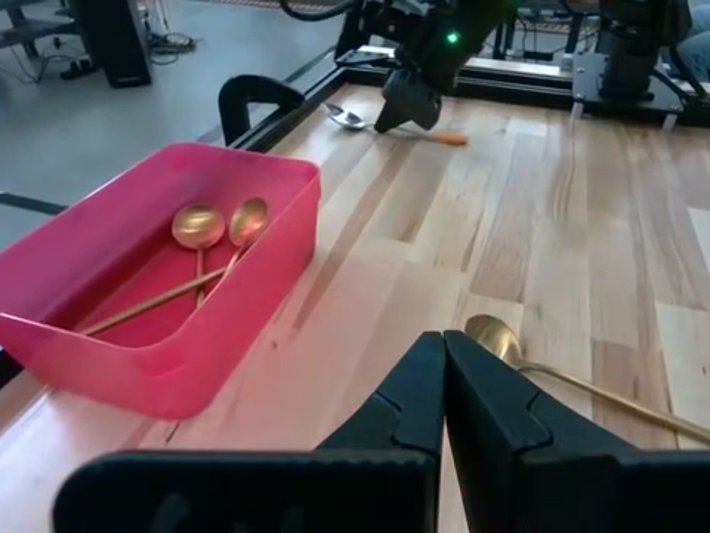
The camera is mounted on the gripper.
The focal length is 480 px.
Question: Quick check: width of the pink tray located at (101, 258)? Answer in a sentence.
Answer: In reality, the pink tray located at (101, 258) is 188 millimeters wide.

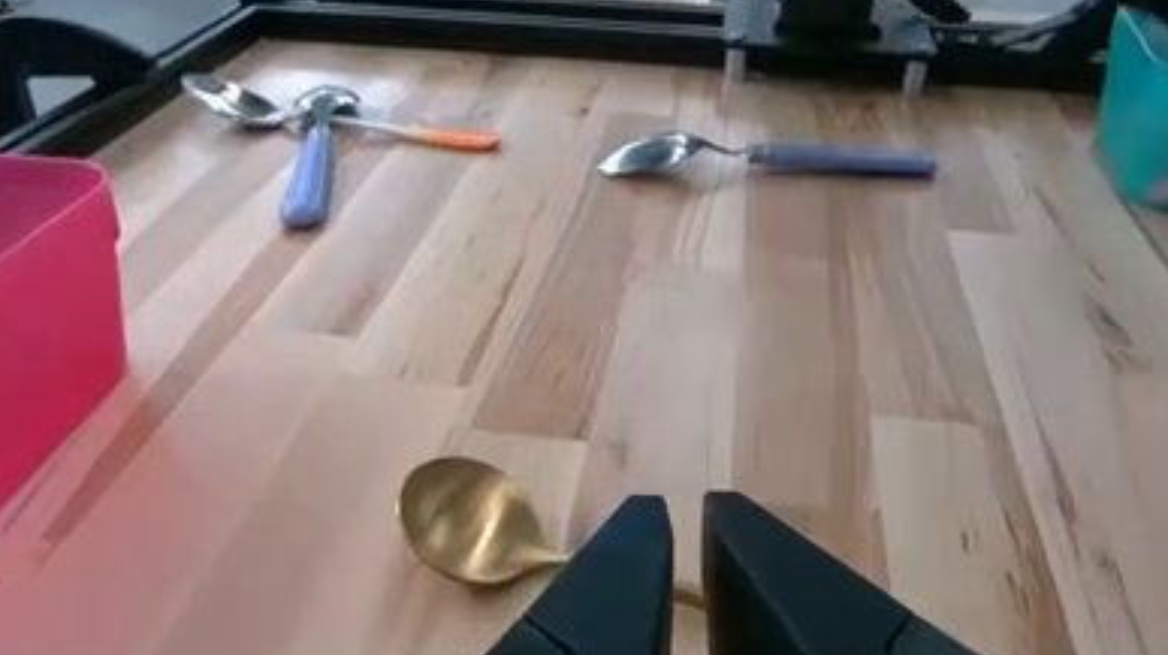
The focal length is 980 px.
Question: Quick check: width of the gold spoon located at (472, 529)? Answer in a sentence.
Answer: In reality, the gold spoon located at (472, 529) is 32 millimeters wide.

